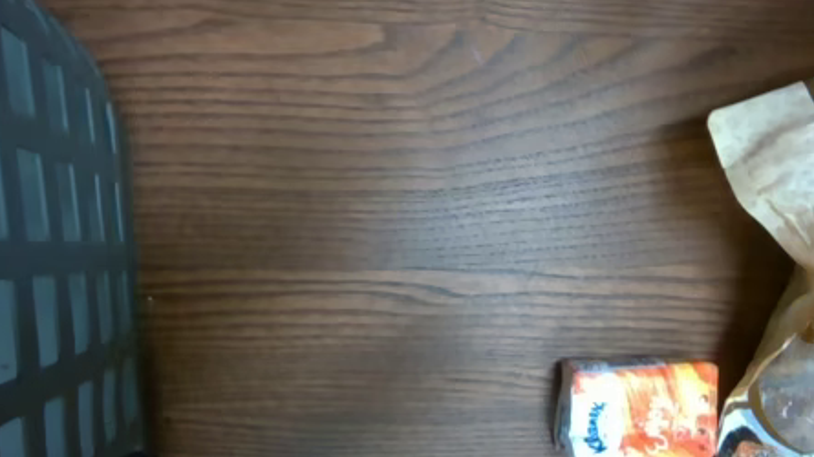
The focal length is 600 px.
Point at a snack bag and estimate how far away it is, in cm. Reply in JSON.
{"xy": [635, 404], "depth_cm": 29.0}
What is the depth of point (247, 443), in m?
0.298
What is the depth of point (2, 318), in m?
0.151
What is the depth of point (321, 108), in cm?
29.4
